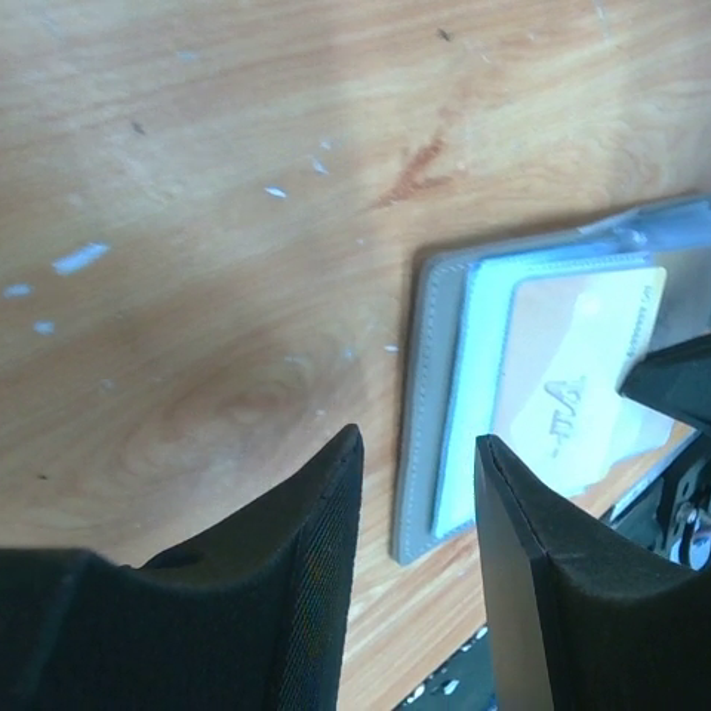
Q1. What lateral correction lines the TCP up with the tan credit card? Answer in centimeters.
A1. 4.8 right

Q2. How far ahead along the tool axis is the tan credit card from the TCP? Answer in centimeters.
A2. 5.2

